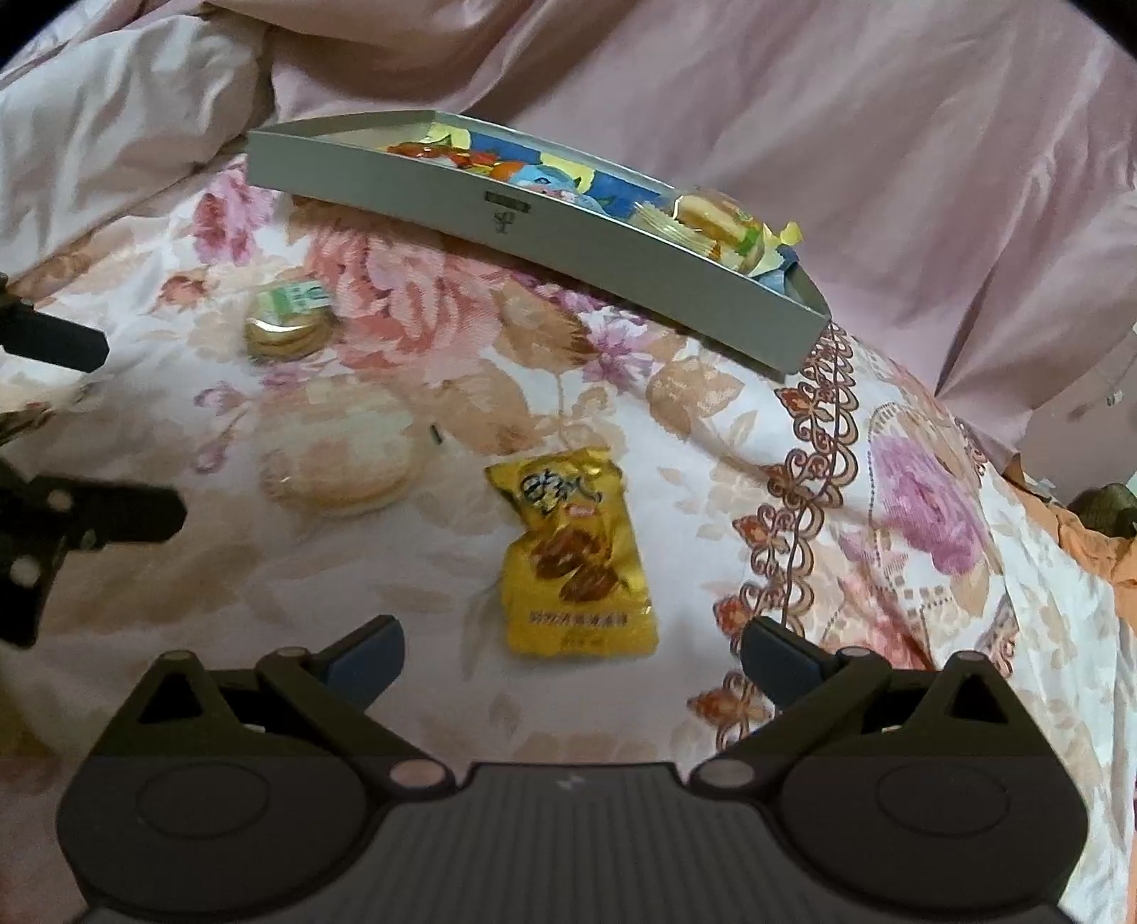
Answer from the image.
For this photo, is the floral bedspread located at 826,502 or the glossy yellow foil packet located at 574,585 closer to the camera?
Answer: the glossy yellow foil packet
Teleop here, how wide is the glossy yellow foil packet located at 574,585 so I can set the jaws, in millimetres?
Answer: around 58 millimetres
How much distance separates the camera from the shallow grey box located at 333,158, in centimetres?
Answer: around 22.0 centimetres
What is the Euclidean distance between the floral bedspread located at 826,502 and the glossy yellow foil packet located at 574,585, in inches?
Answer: around 5.6 inches
